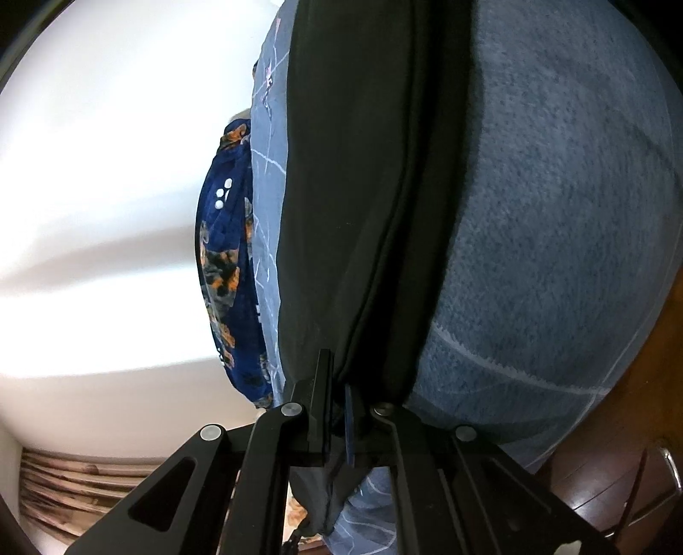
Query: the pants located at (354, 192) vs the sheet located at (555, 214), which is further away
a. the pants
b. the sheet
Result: a.
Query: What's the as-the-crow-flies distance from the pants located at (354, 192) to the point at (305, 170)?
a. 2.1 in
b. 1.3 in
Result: a.
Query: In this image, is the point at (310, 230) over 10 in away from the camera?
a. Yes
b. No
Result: b.
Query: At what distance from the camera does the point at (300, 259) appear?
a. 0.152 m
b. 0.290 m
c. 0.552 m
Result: a.
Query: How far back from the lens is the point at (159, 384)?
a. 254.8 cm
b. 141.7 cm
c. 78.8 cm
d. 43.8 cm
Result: c.
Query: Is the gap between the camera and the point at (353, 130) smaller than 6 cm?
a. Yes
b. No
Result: b.
